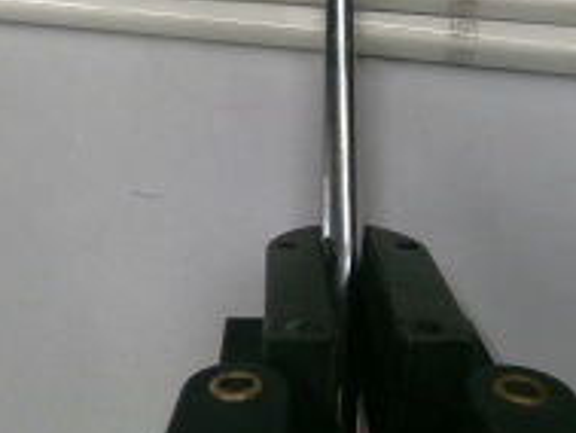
How far away does the thin steel rod at pixel (336,50) sit from the point where this was shot?
12.8cm
Would you say the surface at (156,394) sits under 6cm away from the camera? Yes or no?
No
The surface at (22,315) — depth?
11.3cm
Give me the range from the camera to the surface at (397,41).
13.2cm
Please report the distance between the lens and the surface at (385,166).
12.4cm
Range to the surface at (437,230)?
11.9cm
Guess how far the surface at (330,178) is from the lens.
11.3cm
